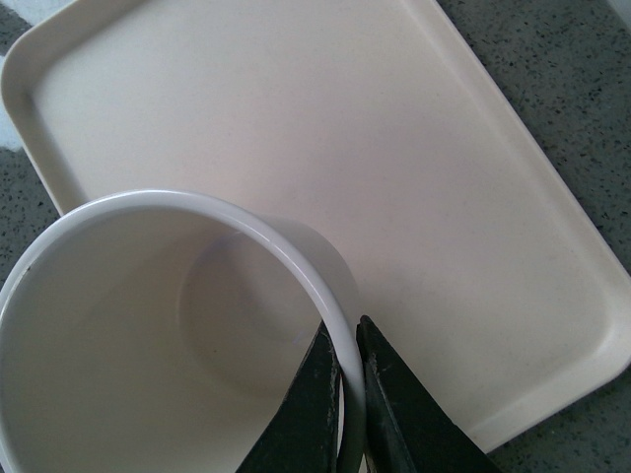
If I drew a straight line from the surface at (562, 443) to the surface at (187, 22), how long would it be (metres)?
Roughly 0.291 m.
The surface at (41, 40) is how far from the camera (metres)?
Roughly 0.213 m.
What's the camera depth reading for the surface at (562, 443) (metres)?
Roughly 0.188 m.
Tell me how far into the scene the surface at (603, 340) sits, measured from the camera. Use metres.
Roughly 0.185 m.
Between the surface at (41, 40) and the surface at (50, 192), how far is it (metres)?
Roughly 0.086 m.
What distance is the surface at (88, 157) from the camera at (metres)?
Roughly 0.213 m.
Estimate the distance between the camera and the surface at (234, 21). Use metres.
Roughly 0.212 m.
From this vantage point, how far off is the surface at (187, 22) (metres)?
Roughly 0.214 m.
